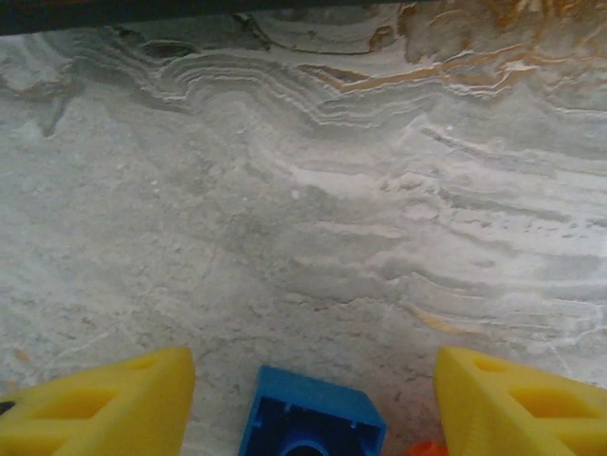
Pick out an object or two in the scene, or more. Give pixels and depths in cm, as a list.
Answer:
- blue lego [313,422]: 8.9 cm

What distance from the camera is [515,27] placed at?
12.1 centimetres

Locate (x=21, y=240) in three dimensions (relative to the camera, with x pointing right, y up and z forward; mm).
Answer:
(-81, -3, 104)

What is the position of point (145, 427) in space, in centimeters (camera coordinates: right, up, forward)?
(-3.1, -3.7, 6.9)

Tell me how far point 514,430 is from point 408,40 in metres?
0.109

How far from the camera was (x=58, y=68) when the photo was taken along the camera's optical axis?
10.7 centimetres

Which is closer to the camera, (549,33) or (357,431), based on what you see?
(357,431)

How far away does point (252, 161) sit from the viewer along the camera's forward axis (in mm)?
111

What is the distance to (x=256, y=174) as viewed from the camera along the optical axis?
0.363 ft

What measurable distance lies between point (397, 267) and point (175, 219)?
6.7 centimetres

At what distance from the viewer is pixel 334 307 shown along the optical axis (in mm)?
111

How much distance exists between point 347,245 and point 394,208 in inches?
0.72

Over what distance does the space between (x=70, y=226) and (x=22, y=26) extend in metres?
0.050

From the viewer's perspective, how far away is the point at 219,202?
0.358ft

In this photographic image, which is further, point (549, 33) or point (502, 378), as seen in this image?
point (549, 33)

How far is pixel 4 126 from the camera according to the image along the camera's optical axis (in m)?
0.105

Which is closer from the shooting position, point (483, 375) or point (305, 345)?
point (483, 375)

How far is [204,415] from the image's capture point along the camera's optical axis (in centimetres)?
10.6
